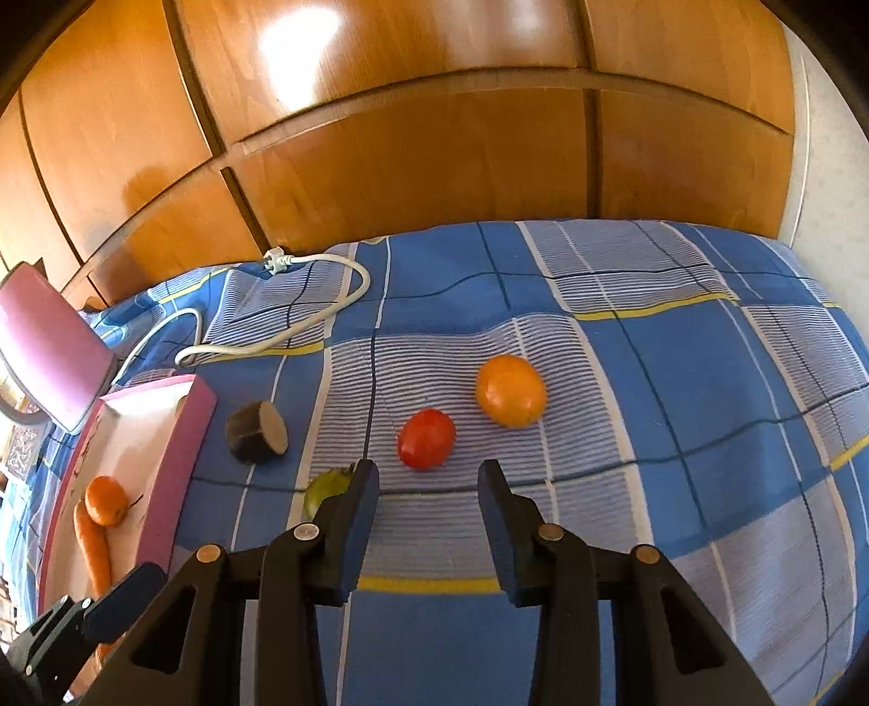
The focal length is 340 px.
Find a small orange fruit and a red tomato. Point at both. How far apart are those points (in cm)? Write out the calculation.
Small orange fruit: at (511, 390), depth ≈ 15.5 cm
Red tomato: at (427, 437), depth ≈ 15.3 cm
Difference across the image ≈ 4.5 cm
Depth difference = 15.5 - 15.3 = 0.2 cm
Total distance = sqrt(difference across the image^2 + depth difference^2) = sqrt(4.5^2 + 0.2^2) = 4.5 cm
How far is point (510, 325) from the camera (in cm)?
20.5
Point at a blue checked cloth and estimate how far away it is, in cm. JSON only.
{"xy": [704, 425], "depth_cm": 13.5}
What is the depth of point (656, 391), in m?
0.16
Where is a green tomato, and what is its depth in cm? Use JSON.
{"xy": [330, 484], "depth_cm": 13.8}
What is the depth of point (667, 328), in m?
0.18
